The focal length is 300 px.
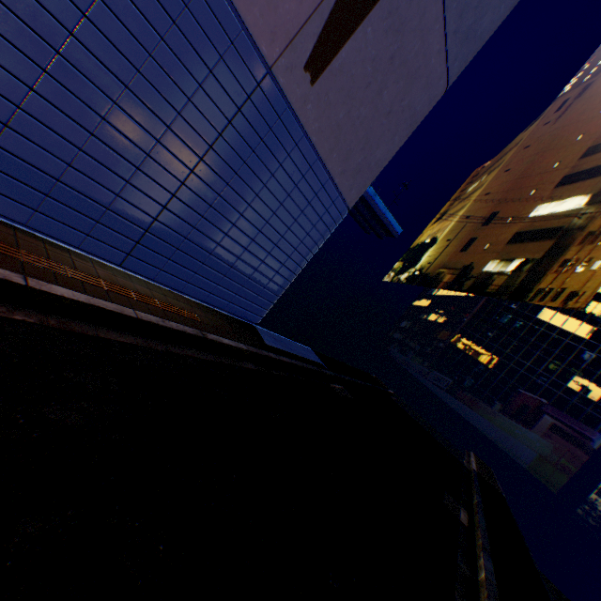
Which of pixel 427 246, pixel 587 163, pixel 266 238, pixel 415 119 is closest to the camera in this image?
pixel 266 238

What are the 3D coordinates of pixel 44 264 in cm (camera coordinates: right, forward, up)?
(-337, 396, 48)

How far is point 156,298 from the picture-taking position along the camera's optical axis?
563 centimetres

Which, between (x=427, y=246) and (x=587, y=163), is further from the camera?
(x=427, y=246)

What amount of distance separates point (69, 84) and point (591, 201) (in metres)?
30.7

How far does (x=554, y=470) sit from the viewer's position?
7419cm

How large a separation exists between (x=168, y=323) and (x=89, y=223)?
207 cm

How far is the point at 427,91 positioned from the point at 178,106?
7036 millimetres

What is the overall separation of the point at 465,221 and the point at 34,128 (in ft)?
143

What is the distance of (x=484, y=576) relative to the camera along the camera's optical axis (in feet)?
17.3

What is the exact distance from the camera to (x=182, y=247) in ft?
20.4

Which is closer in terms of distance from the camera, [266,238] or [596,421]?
[266,238]

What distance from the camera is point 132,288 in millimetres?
5258

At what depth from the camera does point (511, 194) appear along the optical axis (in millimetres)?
33156

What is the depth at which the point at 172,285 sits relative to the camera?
6570mm

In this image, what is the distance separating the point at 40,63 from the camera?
3648 mm

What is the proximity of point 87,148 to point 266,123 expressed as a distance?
3113mm

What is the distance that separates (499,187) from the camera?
37188 mm

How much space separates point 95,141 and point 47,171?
0.78m

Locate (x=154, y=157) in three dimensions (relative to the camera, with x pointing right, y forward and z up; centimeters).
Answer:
(-242, 498, 237)

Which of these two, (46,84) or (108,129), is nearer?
(46,84)

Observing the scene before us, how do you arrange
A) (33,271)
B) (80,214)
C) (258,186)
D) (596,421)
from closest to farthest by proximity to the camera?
(33,271)
(80,214)
(258,186)
(596,421)

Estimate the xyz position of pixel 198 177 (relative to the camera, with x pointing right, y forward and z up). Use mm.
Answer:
(-1910, 5633, 2297)
